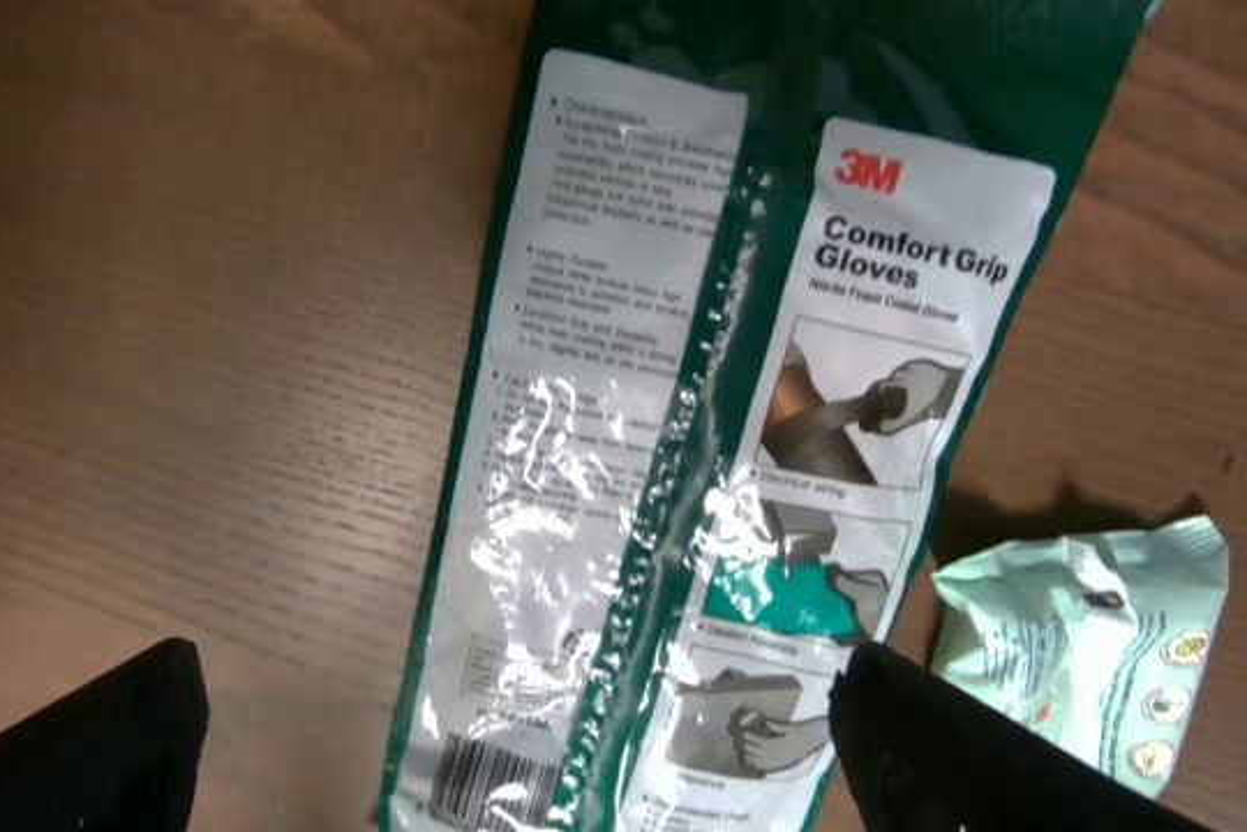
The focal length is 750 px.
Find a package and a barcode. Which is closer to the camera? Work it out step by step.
Package: at (793, 162), depth ≈ 17.7 cm
Barcode: at (490, 786), depth ≈ 22.9 cm
Depths: 17.7 < 22.9
Closer: package
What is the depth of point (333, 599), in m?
0.231
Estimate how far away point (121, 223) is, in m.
0.202
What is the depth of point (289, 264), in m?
0.203
